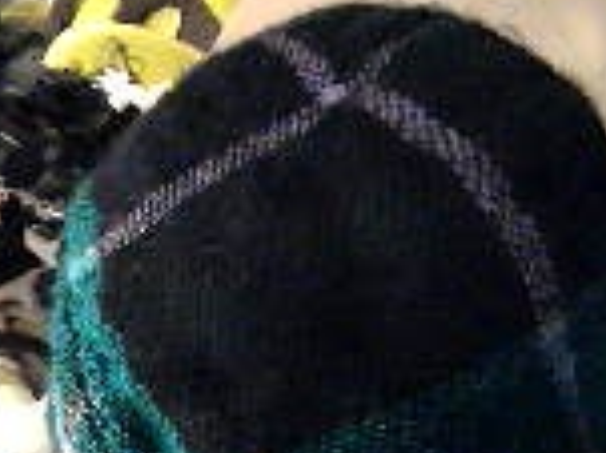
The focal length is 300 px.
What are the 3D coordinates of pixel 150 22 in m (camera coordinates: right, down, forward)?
(-0.849, -1.397, 1.647)

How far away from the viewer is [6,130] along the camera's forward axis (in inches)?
3.92

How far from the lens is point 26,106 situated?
11.0 centimetres

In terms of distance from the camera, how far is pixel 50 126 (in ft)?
0.400

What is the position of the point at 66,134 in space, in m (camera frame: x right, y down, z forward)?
(-0.125, -0.059, 0.133)

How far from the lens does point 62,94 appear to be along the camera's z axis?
125 mm

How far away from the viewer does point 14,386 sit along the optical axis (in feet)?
0.704

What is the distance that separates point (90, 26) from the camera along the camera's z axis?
0.579 meters

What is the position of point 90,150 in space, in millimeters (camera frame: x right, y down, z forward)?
(-123, -52, 152)

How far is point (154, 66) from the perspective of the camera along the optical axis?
75.7cm

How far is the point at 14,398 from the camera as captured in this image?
8.00 inches

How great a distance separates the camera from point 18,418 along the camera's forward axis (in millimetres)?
192
